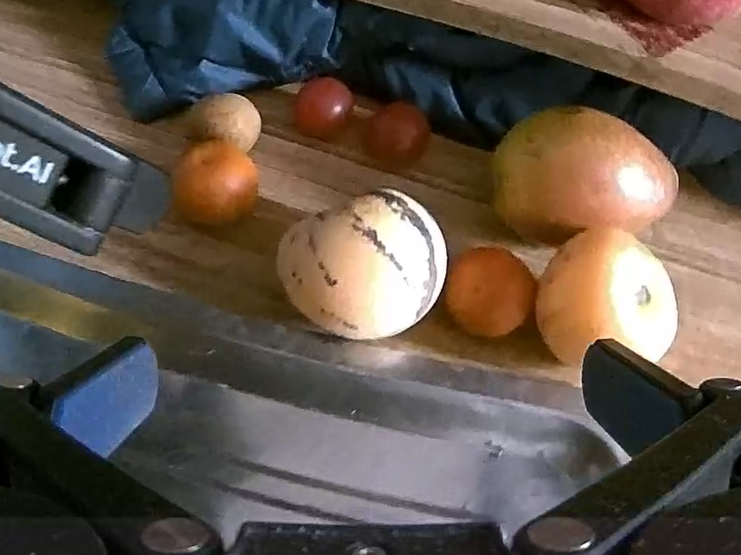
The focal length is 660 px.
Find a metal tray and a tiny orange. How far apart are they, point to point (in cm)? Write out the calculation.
Metal tray: pixel (274, 427), depth ≈ 19.3 cm
Tiny orange: pixel (489, 289), depth ≈ 20.6 cm
Offset in the image plane ≈ 7.9 cm
Depth offset = 20.6 − 19.3 = 1.3 cm
Distance = √(offset in the image plane² + depth offset²) = √(7.9² + 1.3²) = 8.0 cm
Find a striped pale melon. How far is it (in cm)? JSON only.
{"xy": [362, 263], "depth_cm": 18.4}
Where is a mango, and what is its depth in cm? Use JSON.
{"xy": [582, 173], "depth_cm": 20.9}
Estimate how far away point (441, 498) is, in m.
0.182
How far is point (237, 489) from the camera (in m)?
0.180
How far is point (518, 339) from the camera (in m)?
0.215
